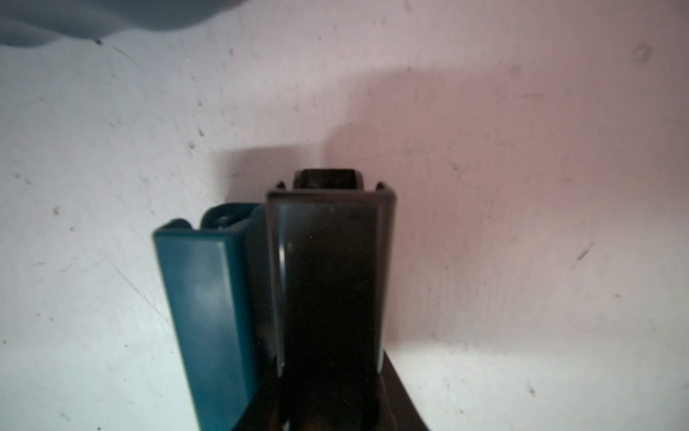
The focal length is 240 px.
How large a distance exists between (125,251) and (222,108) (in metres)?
0.076

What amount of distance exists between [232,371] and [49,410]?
15.9 cm

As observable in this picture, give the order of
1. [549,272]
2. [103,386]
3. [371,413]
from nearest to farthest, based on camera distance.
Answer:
[371,413] → [549,272] → [103,386]

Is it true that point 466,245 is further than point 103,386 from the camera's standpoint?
No

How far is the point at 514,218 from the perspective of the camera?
0.087 meters

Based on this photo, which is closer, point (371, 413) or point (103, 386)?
point (371, 413)

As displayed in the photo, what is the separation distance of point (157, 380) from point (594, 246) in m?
0.204

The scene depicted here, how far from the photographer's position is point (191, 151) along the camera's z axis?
9.2 cm

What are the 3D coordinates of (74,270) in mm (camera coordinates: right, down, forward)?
(-122, 24, 113)

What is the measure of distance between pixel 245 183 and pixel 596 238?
0.425ft

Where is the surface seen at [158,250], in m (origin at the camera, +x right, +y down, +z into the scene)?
(-0.053, 0.010, 0.073)

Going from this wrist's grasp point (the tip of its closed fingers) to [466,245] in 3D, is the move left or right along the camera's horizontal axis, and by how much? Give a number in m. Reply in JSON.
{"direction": "right", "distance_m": 0.050}

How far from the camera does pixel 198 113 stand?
8.8 centimetres

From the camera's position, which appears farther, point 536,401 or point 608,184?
point 536,401

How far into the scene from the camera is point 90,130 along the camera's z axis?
94mm

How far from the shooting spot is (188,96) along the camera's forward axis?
8.7 cm

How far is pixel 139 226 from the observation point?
0.103 m

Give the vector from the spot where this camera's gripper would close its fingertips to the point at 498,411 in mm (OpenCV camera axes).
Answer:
(75, 33, 15)

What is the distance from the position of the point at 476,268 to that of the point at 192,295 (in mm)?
103

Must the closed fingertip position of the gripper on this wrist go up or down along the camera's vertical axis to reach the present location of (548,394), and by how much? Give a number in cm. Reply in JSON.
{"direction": "down", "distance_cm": 2.2}

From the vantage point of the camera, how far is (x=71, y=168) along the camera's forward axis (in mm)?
99

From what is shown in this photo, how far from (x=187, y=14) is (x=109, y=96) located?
0.042m

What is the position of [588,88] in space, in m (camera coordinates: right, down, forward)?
(0.078, -0.036, 0.074)

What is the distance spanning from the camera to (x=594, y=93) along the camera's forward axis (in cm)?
7.5

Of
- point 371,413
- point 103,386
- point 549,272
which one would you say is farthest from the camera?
point 103,386

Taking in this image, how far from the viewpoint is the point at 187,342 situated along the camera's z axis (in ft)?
0.271

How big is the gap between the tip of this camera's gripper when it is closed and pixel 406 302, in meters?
0.035
